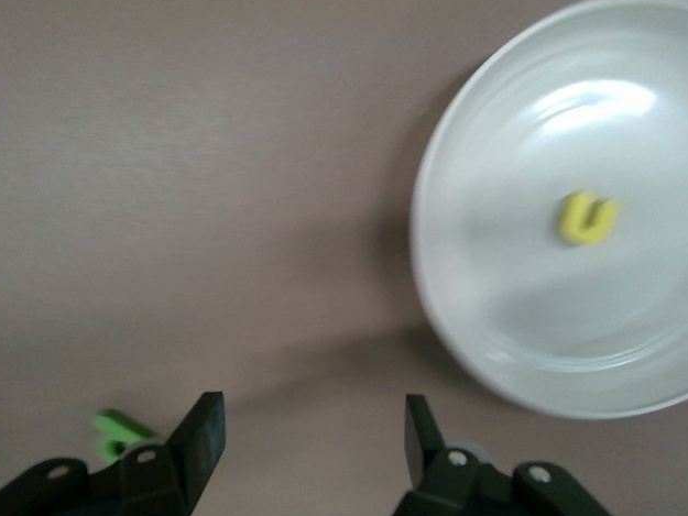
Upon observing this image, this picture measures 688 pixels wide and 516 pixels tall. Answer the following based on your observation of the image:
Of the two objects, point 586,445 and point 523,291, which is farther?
point 586,445

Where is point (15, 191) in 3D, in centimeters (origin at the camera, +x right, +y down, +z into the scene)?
(-16.7, -3.4, 21.5)

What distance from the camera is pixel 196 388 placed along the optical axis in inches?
9.21

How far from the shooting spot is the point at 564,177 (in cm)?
21.4

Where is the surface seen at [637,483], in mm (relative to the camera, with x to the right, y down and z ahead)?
(173, 133, 248)

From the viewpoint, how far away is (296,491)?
24.5 centimetres

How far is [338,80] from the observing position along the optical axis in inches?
8.22

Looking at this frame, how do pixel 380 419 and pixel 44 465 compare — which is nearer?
pixel 44 465

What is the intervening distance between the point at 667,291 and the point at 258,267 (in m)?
0.218

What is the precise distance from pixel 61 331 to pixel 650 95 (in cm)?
32.6

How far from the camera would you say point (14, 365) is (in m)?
0.230

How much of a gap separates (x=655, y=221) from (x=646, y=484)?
15.6 centimetres

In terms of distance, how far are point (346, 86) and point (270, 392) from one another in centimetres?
16.6

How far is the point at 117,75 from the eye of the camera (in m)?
0.207

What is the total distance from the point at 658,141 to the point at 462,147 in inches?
3.96

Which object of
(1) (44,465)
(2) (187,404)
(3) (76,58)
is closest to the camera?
(1) (44,465)

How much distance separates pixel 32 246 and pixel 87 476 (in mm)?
163

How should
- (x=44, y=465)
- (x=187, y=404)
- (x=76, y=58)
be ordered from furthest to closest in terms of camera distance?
(x=187, y=404), (x=76, y=58), (x=44, y=465)

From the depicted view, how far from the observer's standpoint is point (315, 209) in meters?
0.219

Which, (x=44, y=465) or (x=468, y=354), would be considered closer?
(x=44, y=465)

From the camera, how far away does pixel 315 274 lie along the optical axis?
224 mm

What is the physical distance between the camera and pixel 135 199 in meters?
0.217

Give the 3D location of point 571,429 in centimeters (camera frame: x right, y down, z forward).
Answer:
(13.1, 9.8, 24.2)
